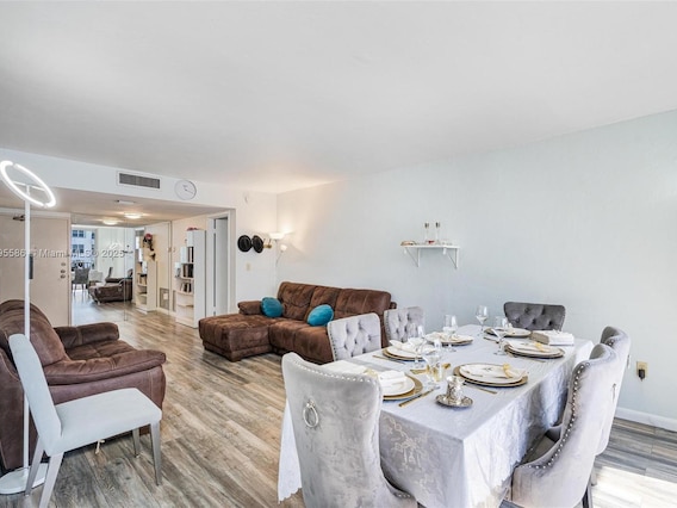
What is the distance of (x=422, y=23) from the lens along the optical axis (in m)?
1.76

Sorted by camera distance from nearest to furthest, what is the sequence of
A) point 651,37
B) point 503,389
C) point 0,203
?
point 503,389 → point 651,37 → point 0,203

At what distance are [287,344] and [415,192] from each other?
2.55 metres

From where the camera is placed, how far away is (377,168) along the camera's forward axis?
470 cm

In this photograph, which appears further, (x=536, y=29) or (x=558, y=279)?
(x=558, y=279)

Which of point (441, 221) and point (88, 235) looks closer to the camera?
point (441, 221)

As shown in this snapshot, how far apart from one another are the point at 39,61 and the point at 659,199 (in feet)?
14.7

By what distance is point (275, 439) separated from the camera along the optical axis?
2720mm

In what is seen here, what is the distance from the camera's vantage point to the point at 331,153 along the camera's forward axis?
4026 mm

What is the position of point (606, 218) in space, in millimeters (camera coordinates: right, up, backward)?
(2364, 311, -3036)

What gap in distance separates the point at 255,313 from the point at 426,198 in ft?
10.4

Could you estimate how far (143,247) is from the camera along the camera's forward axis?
9.11 m

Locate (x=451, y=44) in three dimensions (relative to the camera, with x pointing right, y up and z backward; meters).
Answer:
(0.62, 1.16, -1.94)

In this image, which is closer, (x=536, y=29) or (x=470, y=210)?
(x=536, y=29)

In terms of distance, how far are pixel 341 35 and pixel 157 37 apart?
0.98m

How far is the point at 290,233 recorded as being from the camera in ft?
20.6

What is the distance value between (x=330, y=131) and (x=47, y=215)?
6133 millimetres

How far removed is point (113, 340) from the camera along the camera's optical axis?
163 inches

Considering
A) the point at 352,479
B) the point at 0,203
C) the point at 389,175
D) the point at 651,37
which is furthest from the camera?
the point at 0,203

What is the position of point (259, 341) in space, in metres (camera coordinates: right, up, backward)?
(-1.07, -1.19, -4.87)

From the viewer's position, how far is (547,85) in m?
2.37

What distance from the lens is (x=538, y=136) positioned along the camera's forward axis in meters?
3.33

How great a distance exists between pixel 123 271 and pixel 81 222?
229cm
